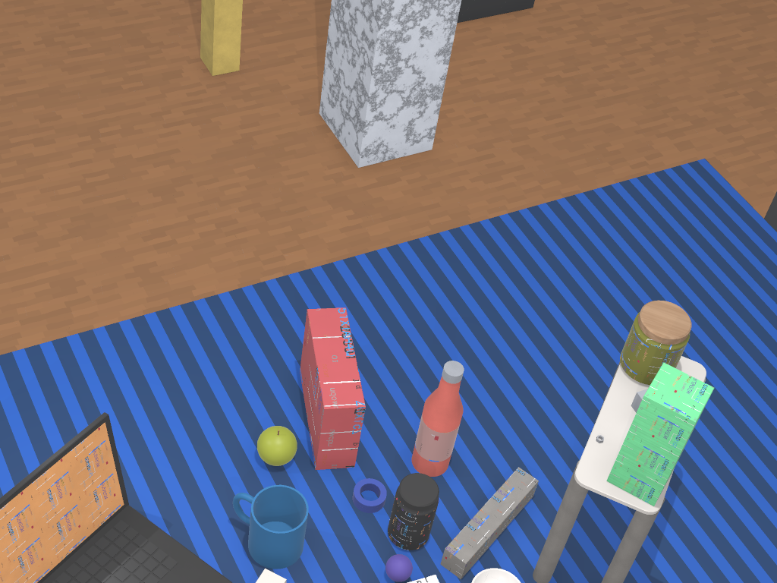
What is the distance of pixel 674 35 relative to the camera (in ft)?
13.782

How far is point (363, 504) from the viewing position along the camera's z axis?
1.884 metres

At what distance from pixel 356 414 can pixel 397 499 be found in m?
0.144

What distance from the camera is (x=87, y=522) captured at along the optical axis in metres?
1.769

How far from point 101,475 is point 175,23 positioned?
2.414m

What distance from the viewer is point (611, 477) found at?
5.361 ft

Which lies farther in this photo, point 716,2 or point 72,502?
point 716,2

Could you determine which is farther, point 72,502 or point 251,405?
point 251,405

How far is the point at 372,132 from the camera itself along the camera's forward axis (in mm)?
3439

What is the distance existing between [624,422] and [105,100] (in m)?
2.307

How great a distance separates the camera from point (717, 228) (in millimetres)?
2462

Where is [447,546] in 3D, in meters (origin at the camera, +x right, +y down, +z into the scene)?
(0.086, 0.375, 1.820)

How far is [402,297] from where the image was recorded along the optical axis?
7.290 ft

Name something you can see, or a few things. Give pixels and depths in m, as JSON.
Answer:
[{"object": "jar", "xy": [655, 340], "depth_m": 1.707}, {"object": "mug", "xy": [275, 516], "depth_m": 1.851}]

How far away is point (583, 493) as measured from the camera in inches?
66.16

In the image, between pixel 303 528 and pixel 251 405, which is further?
pixel 251 405

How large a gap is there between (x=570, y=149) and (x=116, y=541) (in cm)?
226.4

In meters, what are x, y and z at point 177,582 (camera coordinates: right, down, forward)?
(-0.300, 0.414, 1.761)
